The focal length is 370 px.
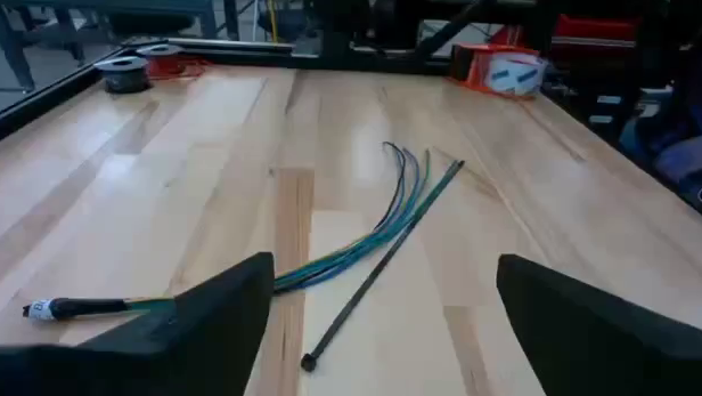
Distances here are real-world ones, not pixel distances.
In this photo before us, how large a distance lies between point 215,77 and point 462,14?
44.4 centimetres

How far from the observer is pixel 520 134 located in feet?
1.567

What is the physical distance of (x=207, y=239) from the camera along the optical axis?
289 millimetres

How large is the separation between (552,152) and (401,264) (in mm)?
281

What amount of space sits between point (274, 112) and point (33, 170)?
25.4 cm

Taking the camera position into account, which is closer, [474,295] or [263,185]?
[474,295]

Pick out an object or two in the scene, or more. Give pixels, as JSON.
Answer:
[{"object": "zip tie", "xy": [380, 269]}]

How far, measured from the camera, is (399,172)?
38.1 cm

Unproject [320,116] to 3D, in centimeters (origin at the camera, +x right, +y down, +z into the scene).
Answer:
(-3.9, -10.4, 47.9)

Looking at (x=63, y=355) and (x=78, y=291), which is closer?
(x=63, y=355)

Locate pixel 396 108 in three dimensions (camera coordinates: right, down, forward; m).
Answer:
(0.063, -0.124, 0.516)

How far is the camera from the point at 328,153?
40.4 centimetres

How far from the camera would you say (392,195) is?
0.349 meters

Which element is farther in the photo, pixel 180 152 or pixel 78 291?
pixel 180 152

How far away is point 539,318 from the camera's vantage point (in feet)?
0.280

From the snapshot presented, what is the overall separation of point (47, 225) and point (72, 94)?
288 millimetres

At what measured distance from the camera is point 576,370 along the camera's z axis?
0.074 m

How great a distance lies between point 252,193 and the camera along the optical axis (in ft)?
1.112
